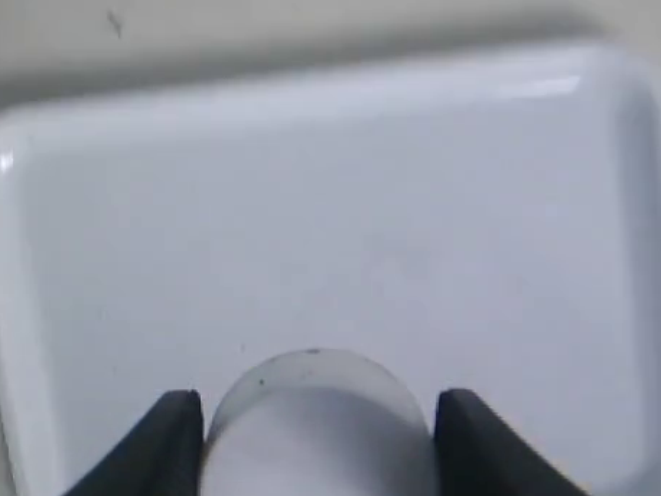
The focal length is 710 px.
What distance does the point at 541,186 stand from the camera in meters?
0.271

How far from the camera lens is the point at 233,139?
27.1cm

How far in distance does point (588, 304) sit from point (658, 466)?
6.9cm

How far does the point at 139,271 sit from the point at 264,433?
0.192 m

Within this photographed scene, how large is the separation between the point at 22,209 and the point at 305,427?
216 millimetres

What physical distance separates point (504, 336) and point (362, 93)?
10.8cm

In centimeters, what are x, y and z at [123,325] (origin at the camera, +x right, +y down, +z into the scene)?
(-8.3, 3.1, 28.3)

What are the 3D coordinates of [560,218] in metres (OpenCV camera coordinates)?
(0.087, -0.011, 0.272)

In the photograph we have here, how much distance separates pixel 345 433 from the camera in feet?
0.329

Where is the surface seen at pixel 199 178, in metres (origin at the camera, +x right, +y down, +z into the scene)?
(-0.051, -0.027, 0.274)

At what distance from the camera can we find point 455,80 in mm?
261

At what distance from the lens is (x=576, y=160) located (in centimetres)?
26.9

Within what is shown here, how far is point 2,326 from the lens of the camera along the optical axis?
281 millimetres

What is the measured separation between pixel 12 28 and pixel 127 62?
0.152ft

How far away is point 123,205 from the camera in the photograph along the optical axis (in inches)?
10.88

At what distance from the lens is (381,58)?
0.271 meters

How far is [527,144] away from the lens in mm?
269
